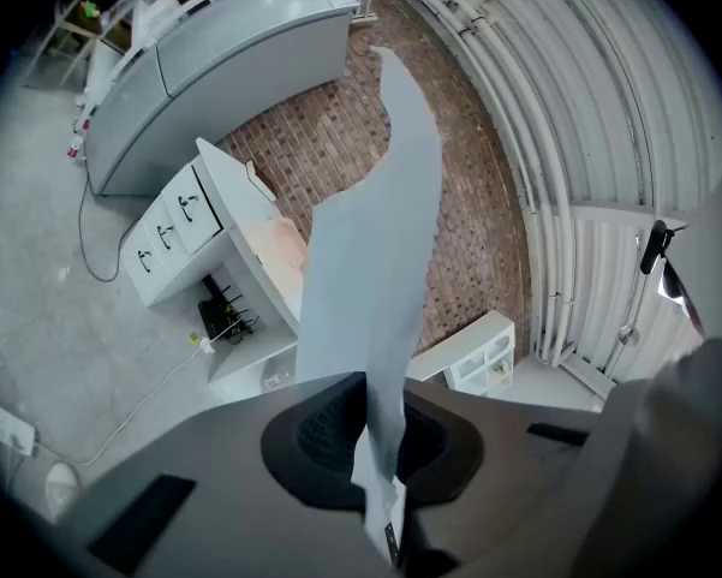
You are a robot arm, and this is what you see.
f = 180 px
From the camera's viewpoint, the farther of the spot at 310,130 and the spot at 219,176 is the spot at 310,130.
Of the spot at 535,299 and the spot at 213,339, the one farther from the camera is the spot at 535,299.
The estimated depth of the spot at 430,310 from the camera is 5.3 feet.
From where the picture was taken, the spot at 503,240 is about 5.0 feet away.
